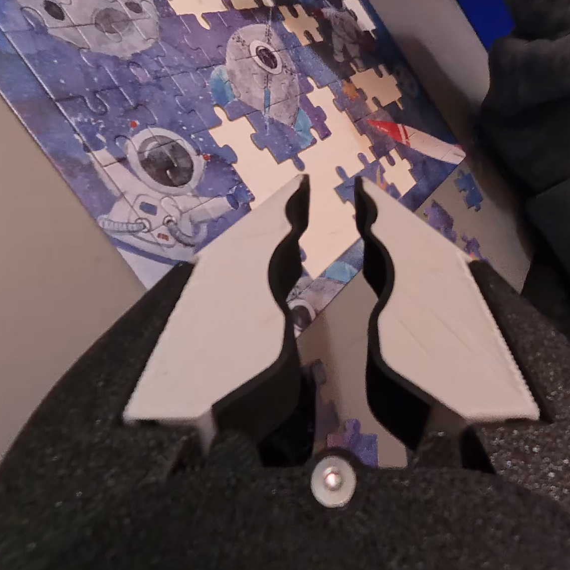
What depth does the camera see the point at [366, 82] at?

28 centimeters, roughly.

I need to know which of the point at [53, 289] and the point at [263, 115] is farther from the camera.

The point at [263, 115] is further away.

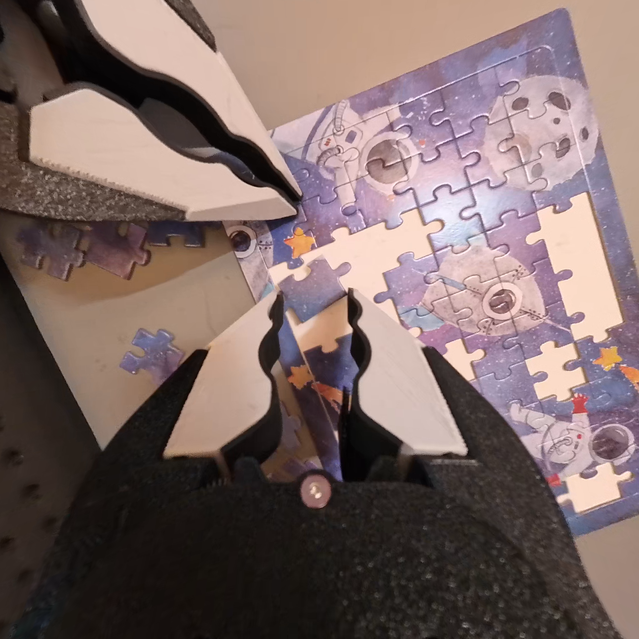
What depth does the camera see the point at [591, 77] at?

15 centimeters, roughly.

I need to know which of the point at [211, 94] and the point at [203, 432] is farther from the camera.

The point at [211, 94] is further away.

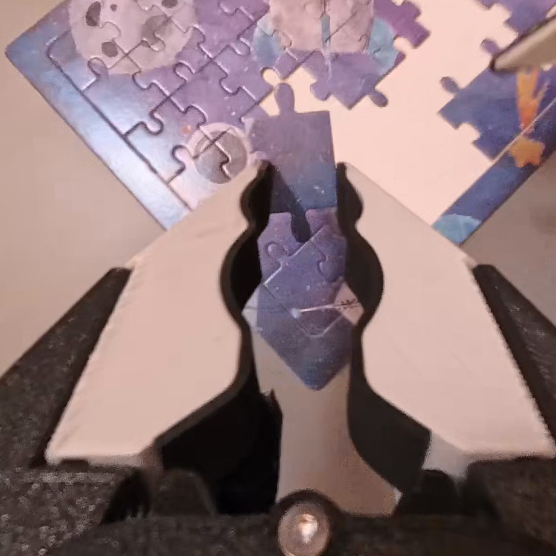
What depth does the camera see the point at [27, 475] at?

7 centimeters, roughly.

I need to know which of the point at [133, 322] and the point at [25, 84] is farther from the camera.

The point at [25, 84] is further away.

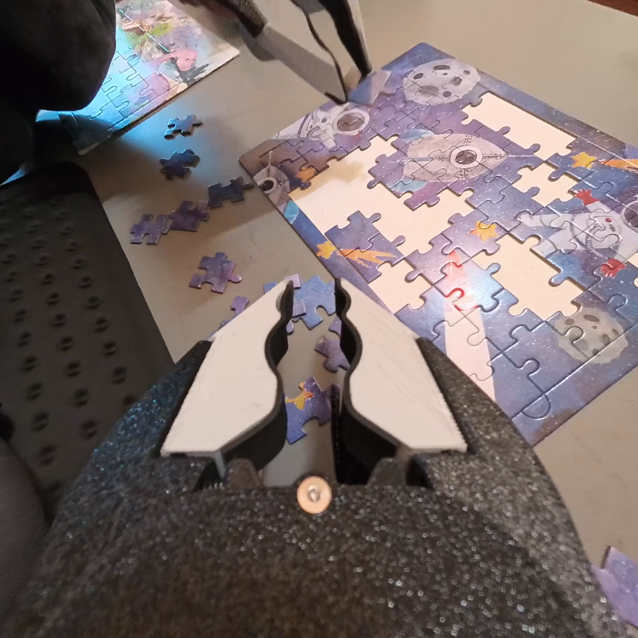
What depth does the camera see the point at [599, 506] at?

13 centimeters, roughly.

